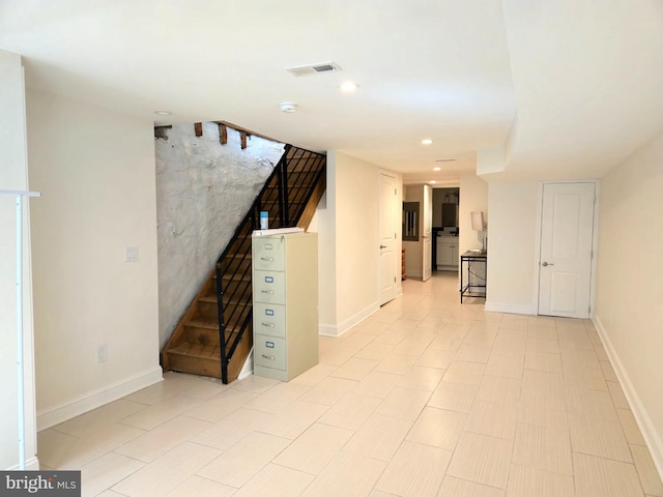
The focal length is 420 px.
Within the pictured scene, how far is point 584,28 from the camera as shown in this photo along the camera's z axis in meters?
1.37

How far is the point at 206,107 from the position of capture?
3.17 metres

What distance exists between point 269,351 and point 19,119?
2544mm

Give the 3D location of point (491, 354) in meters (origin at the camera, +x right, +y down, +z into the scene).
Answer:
(1.71, 1.13, 4.47)

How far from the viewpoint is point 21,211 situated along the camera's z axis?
83.5 inches

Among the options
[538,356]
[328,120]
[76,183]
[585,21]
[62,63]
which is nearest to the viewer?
[585,21]

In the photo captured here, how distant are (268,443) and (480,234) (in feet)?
19.8

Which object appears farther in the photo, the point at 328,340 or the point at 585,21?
the point at 328,340

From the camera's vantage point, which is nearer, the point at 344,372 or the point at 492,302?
the point at 344,372

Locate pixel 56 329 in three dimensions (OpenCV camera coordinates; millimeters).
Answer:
(-1931, 571, 2938)

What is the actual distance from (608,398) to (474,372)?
1056 mm

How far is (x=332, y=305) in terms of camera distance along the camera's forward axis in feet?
17.1

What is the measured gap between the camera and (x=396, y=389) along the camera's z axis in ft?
11.7

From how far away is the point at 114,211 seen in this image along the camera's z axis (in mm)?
3314

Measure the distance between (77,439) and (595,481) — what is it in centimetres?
316

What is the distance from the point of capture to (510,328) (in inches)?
216

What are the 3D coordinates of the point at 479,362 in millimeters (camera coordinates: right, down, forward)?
(1488, 1154, 4219)

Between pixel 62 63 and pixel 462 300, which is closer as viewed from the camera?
pixel 62 63

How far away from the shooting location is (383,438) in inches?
109

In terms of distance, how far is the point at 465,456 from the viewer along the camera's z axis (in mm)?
2562

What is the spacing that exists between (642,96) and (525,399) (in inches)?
92.7

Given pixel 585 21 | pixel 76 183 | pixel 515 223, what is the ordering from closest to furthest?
pixel 585 21 < pixel 76 183 < pixel 515 223

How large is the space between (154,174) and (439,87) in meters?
2.48
